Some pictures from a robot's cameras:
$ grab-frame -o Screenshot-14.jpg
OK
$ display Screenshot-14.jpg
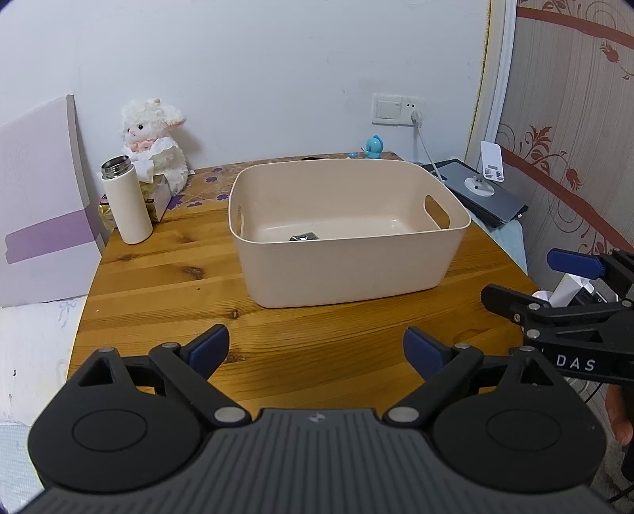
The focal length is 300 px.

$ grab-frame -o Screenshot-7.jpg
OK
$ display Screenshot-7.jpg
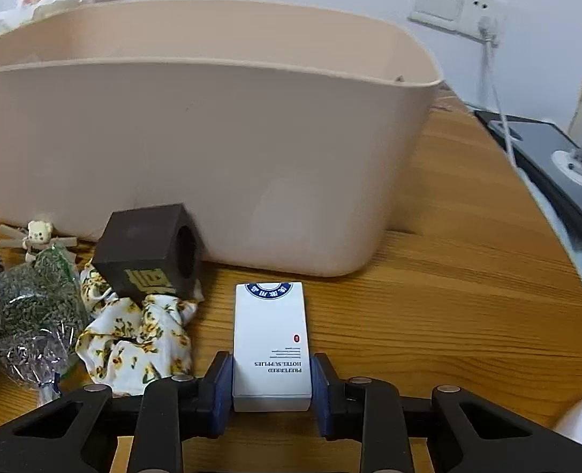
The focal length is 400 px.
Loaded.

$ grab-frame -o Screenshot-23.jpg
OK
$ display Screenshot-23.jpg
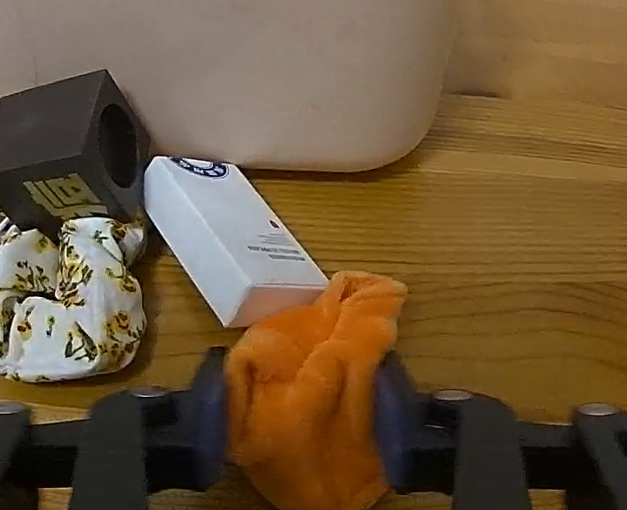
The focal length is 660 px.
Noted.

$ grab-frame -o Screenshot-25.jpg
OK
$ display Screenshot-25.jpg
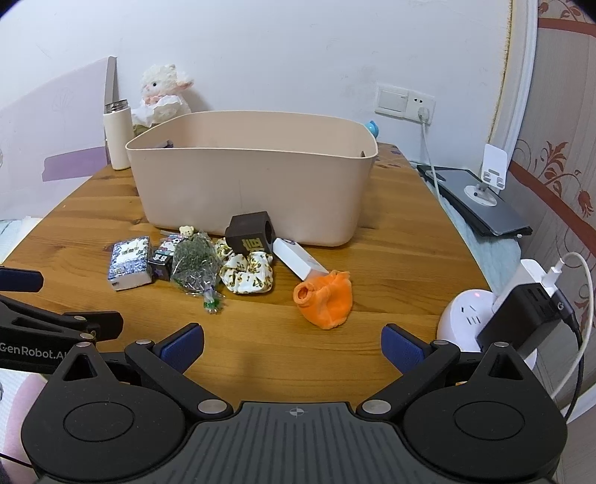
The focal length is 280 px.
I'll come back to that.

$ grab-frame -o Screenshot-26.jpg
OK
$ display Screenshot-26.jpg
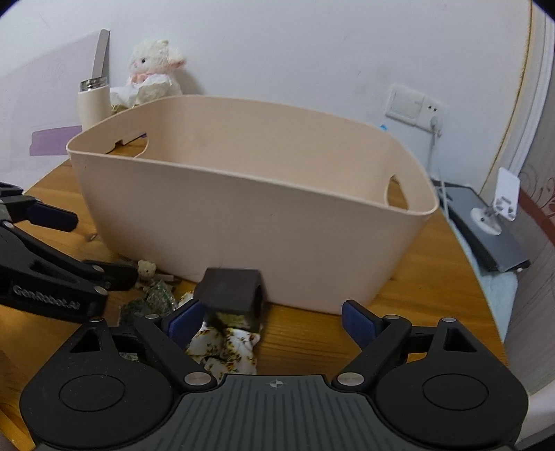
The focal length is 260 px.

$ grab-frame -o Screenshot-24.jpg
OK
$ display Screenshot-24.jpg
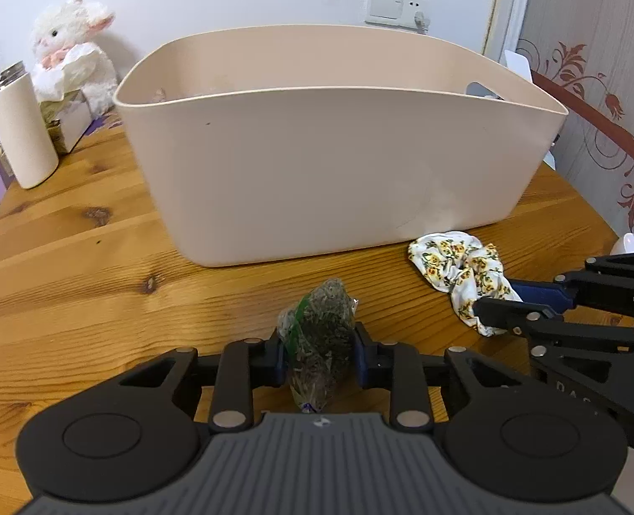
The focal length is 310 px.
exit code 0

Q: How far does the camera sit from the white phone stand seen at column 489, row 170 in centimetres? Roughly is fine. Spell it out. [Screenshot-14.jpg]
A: Seventy centimetres.
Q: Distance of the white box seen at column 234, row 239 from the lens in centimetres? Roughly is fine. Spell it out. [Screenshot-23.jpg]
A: Eighteen centimetres.
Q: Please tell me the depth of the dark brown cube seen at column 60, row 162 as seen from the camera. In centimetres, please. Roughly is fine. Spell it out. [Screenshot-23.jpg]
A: Seventeen centimetres.
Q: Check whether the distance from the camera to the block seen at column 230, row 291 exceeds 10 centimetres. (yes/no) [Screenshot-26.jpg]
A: Yes.
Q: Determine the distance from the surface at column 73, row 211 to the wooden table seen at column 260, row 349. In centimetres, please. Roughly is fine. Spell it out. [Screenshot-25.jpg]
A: Forty-five centimetres.
